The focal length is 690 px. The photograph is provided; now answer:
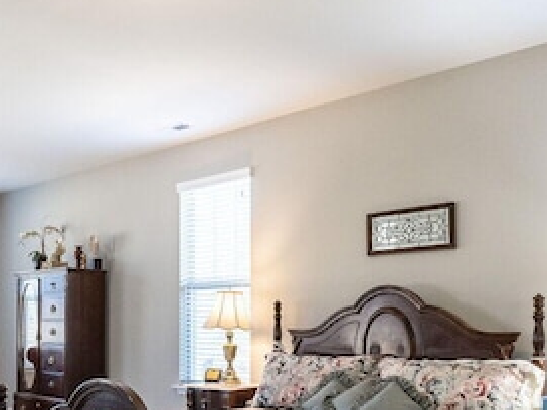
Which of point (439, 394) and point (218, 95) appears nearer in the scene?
point (439, 394)

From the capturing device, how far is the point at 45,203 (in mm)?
7719

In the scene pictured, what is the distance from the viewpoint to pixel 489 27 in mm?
3894

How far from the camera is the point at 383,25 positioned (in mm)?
3858

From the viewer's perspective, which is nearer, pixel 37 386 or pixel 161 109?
pixel 161 109

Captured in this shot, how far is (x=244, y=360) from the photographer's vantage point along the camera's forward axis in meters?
5.42

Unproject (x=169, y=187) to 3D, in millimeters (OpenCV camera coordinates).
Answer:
(-938, -133, 6314)

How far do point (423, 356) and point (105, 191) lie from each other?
398 cm

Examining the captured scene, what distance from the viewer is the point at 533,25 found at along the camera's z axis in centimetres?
387

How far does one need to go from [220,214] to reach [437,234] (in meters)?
2.09

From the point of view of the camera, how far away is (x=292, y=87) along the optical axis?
15.8 feet

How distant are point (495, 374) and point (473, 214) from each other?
3.62 ft

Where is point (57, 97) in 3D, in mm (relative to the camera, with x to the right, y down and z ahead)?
(-1505, -725, 4948)

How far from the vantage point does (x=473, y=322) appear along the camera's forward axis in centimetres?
417

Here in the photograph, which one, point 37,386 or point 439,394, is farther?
point 37,386

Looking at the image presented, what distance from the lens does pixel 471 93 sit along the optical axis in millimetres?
4406

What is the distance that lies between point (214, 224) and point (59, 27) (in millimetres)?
2439

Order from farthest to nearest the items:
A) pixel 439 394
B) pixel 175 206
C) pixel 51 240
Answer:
pixel 51 240 → pixel 175 206 → pixel 439 394

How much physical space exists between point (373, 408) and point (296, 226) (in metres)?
1.96

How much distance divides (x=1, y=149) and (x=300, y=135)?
285 cm

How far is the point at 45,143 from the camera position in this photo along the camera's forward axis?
616 cm

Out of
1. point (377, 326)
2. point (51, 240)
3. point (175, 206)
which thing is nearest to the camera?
point (377, 326)

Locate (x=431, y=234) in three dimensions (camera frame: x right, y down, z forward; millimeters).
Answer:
(1018, 200, 4436)
